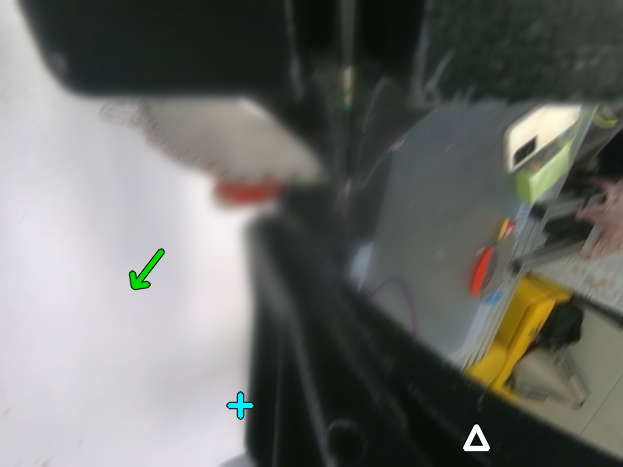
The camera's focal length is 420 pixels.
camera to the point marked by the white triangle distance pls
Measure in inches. 3
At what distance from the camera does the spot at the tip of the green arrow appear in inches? 16
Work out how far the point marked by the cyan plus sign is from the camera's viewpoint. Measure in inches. 24
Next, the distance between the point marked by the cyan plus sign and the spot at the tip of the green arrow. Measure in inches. 11
